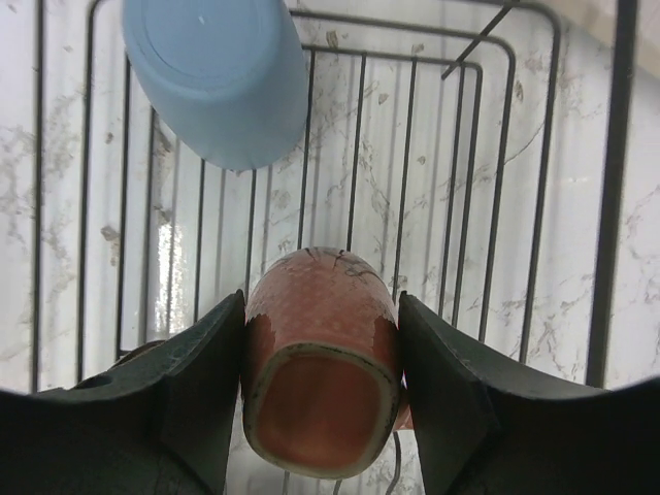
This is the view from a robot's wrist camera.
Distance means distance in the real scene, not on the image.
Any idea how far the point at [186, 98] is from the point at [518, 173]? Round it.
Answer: 22 cm
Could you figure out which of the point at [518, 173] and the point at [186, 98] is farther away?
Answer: the point at [518, 173]
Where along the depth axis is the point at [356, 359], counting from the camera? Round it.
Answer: 11 cm
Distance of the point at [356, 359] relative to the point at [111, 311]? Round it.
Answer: 21 cm
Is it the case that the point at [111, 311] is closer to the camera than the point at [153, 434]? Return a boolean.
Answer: false
